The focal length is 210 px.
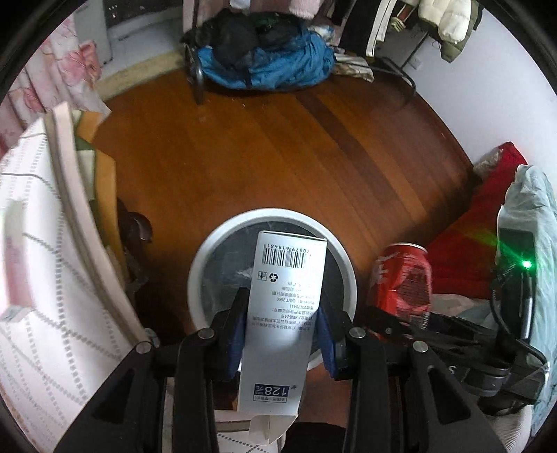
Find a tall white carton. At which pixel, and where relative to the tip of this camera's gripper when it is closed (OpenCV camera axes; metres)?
(284, 313), offset (0.002, 0.000, -0.036)

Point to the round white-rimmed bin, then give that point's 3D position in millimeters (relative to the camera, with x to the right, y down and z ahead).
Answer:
(208, 254), at (-100, 24, 288)

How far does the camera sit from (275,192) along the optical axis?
0.63 m

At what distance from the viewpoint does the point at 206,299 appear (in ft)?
0.97

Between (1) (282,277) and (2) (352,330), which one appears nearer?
(2) (352,330)

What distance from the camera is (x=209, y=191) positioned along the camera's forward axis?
58.7cm

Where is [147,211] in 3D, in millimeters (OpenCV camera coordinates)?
(-385, -75, 530)

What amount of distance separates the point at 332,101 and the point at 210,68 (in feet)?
1.86

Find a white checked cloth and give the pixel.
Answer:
(38,264)

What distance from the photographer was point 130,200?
1.721ft

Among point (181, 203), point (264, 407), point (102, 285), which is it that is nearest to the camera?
point (264, 407)

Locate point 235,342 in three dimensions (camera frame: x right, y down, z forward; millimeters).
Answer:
(-18, 41, 75)

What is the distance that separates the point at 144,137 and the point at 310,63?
2.260 ft

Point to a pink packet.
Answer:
(13, 258)

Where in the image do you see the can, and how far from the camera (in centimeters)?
(403, 278), 16.2 centimeters

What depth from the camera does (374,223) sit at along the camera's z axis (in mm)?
685

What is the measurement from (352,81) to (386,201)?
31.61 inches

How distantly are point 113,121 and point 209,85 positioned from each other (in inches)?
17.30

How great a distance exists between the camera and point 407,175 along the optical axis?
0.81 m

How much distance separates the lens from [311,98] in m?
0.81

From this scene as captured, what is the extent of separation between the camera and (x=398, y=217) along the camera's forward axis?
2.371 feet

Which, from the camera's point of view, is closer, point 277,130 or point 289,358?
point 289,358
